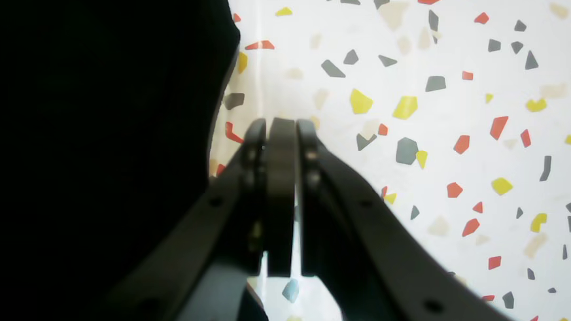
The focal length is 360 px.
**Give me the depth of the table near [491, 72]. Give it in inches. If something is missing from the image, reply "N/A".**
Somewhere near 7.7 in.

